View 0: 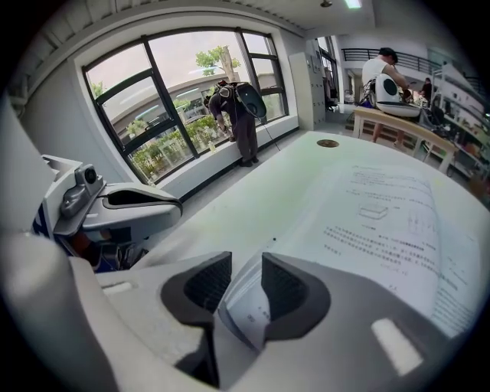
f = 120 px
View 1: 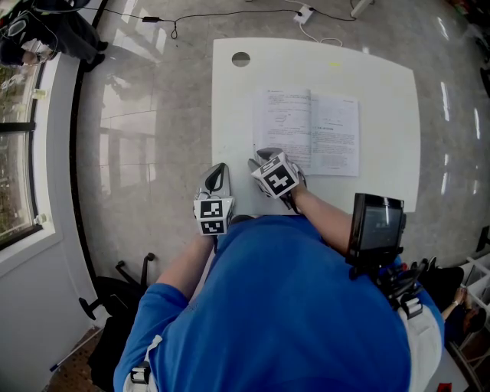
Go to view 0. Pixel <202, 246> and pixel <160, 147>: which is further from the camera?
pixel <160, 147>

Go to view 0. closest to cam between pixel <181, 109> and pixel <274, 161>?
pixel <274, 161>

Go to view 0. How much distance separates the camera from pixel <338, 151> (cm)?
21.3 cm

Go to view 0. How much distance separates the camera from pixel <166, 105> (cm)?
117.5 cm

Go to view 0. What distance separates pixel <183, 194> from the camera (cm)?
168.9 cm

